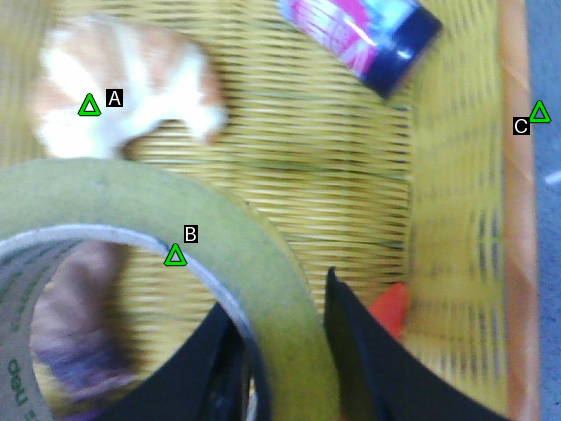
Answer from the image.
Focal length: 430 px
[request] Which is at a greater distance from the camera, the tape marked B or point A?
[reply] Point A.
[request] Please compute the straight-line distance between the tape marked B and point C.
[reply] ~27.3 cm.
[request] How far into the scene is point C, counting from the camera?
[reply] ~27.6 cm.
